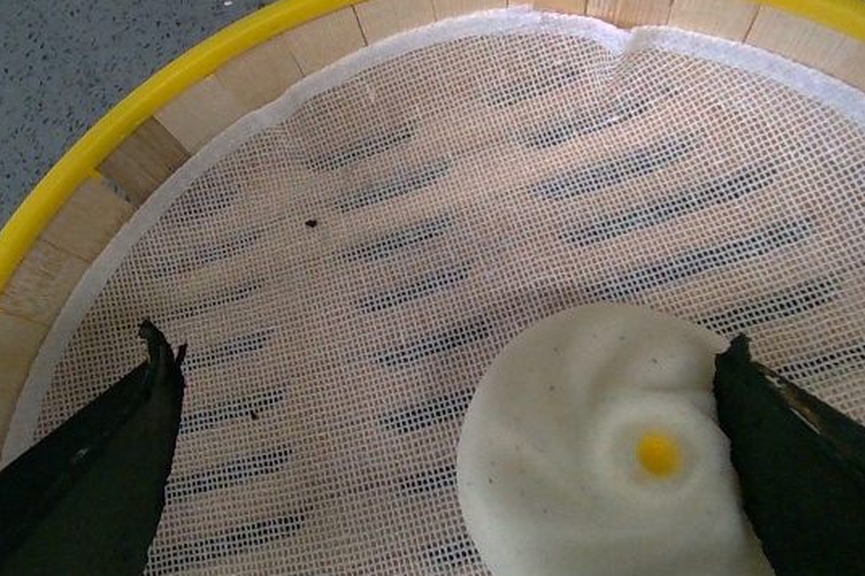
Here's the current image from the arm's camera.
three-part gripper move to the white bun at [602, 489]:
2.2 centimeters to the right, 0.8 centimeters down, 1.6 centimeters back
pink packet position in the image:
Not in the image
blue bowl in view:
False
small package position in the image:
Small package not visible
